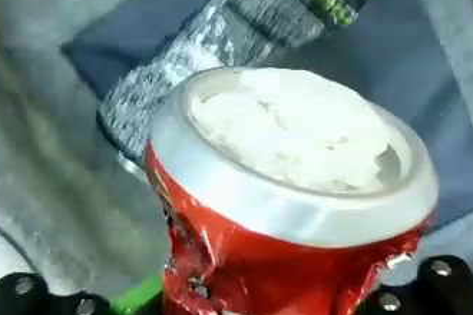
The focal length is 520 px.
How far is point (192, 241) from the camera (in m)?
0.107
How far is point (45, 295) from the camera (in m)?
0.111
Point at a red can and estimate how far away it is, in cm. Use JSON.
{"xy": [275, 261], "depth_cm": 9.9}
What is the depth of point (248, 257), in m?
0.100
